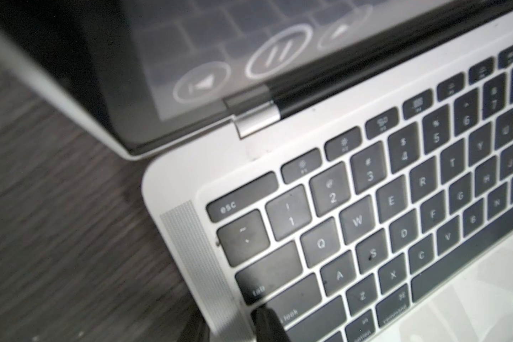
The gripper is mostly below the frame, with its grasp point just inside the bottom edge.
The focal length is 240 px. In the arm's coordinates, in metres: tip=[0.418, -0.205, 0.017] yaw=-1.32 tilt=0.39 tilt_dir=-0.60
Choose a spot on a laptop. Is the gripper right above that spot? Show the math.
Laptop: pixel (348, 118)
Where the gripper would land: (228, 323)
Gap right in the image: about 0.044 m
Gap up in the image: about 0.075 m
Image right, in the arm's axes = (cos(yaw), sin(yaw)) = (cos(-1.32), sin(-1.32)) = (0.248, -0.969)
Image up, in the arm's axes = (-sin(yaw), cos(yaw)) = (0.969, 0.248)
Move = gap right * image right + gap up * image up = 0.044 * (0.248, -0.969) + 0.075 * (0.969, 0.248) = (0.084, -0.024) m
Goal = tip + move = (0.418, -0.205) + (0.084, -0.024) = (0.502, -0.229) m
Length of the move = sqrt(0.084^2 + (-0.024)^2) = 0.087 m
Lined up (within 0.02 m)? 0.087 >= 0.02, so no
